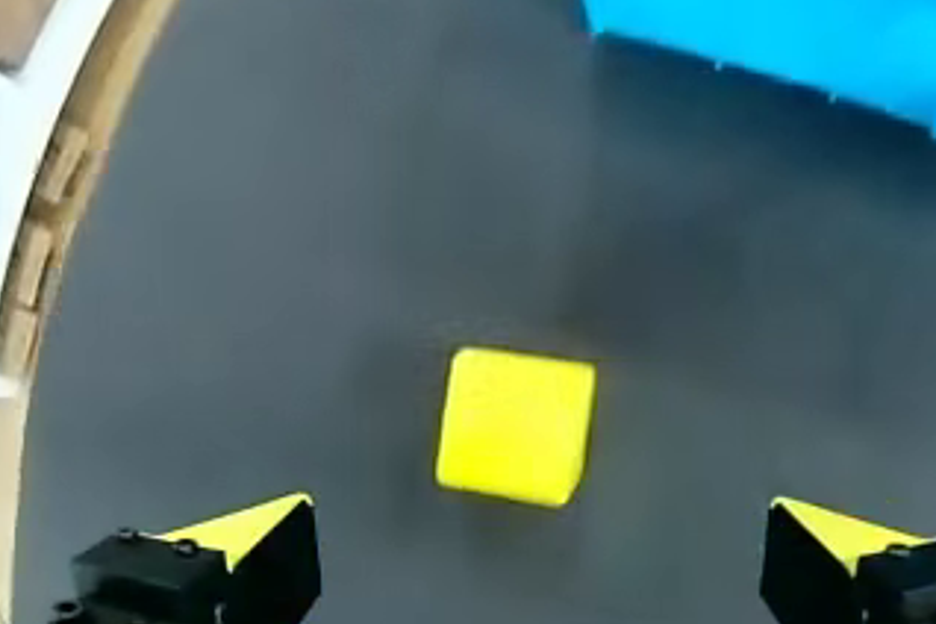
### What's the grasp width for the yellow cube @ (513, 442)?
0.03 metres

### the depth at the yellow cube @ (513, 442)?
0.13 metres

